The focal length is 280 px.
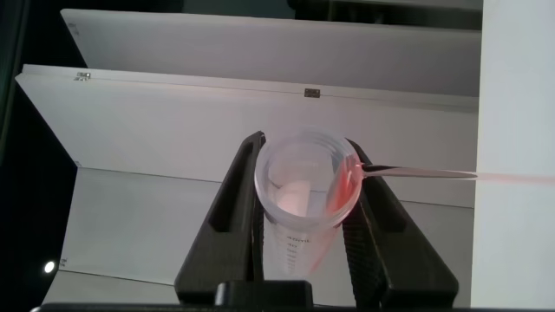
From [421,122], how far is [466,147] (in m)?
0.18

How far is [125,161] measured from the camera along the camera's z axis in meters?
1.08

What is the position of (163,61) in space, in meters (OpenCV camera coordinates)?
(-0.407, -0.351, 1.043)

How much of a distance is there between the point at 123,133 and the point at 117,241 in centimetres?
44.5

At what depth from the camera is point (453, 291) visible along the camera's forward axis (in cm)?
6.3

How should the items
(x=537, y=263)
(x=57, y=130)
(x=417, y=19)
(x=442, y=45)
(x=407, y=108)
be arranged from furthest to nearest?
1. (x=417, y=19)
2. (x=57, y=130)
3. (x=442, y=45)
4. (x=407, y=108)
5. (x=537, y=263)

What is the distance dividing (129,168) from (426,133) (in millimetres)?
1063

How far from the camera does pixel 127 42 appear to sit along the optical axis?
1.01 m

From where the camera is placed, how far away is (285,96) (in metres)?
0.80

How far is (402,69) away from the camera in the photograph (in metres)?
0.96

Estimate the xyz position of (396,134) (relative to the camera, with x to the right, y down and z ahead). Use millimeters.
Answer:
(371, -61, 833)

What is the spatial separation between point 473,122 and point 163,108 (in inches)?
35.58

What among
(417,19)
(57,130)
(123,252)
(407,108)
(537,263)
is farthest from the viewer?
(417,19)

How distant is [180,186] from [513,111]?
103.9 cm

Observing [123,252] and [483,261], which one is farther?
[123,252]

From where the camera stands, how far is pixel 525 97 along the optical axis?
0.830 ft

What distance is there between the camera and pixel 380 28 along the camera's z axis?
89.7 centimetres

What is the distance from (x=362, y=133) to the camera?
0.85 meters

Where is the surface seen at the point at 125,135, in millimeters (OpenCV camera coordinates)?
(-515, -68, 976)

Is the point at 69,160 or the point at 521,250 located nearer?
the point at 521,250

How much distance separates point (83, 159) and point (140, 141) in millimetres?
318

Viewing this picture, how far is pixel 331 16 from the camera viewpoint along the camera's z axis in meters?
1.34

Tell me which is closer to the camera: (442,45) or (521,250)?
(521,250)
